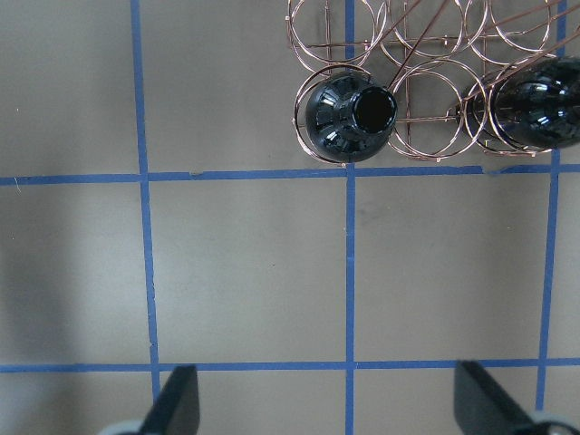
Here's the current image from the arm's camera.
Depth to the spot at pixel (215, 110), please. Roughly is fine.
49 cm

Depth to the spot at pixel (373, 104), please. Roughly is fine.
23 cm

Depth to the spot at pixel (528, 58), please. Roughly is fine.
47 cm

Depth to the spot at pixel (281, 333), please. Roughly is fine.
52 cm

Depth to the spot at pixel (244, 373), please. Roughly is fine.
53 cm

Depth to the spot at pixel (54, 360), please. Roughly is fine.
53 cm

